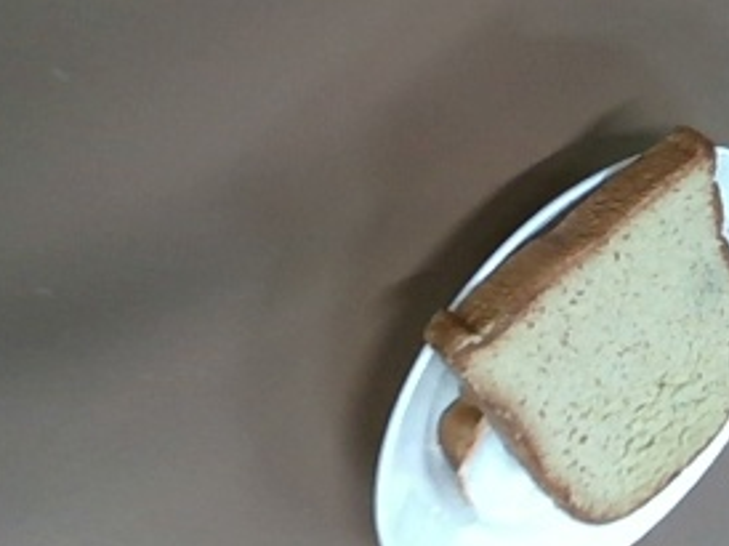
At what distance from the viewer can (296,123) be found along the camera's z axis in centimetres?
30.9

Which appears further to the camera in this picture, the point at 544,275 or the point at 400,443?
the point at 400,443

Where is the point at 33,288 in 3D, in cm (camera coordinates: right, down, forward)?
(-9.2, 0.5, 28.5)

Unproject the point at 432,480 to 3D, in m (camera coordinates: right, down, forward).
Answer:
(0.027, 0.083, 0.407)

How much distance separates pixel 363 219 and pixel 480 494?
144 mm

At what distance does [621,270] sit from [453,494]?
129mm

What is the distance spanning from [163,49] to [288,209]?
68 millimetres

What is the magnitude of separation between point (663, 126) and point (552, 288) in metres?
0.114

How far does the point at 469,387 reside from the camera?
33.6cm

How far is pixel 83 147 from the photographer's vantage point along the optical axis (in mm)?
275

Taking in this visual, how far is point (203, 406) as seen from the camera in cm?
33.9

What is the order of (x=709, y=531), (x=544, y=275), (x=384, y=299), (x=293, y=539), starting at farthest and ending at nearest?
(x=709, y=531) > (x=293, y=539) > (x=384, y=299) > (x=544, y=275)

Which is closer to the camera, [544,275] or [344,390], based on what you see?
[544,275]

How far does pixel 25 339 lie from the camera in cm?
29.0

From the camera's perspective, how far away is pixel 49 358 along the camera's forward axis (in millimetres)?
298

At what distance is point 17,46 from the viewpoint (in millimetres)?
253

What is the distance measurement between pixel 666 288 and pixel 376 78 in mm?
127

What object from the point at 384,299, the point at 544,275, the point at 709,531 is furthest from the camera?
the point at 709,531

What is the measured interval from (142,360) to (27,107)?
9.0cm

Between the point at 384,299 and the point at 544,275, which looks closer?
the point at 544,275

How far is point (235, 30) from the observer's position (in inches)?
11.18

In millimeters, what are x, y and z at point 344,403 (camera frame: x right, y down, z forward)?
(-7, 48, 377)

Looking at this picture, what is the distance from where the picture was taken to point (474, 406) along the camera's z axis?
1.263 feet
